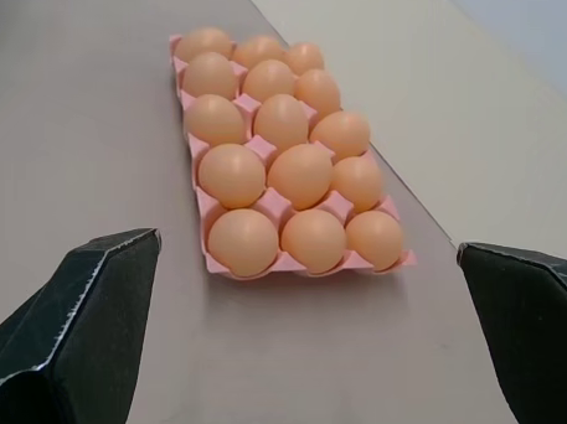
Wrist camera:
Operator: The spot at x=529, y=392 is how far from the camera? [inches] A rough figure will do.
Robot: Approximately 3 in.
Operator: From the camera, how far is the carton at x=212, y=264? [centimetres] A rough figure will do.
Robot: Approximately 26 cm.
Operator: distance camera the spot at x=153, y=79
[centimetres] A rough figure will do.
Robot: Approximately 40 cm.
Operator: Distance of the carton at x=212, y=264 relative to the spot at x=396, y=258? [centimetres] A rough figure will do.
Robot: Approximately 12 cm.
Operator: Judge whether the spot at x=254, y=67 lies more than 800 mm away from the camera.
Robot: No.
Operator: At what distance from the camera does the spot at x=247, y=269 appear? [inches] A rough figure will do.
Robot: Approximately 11 in.
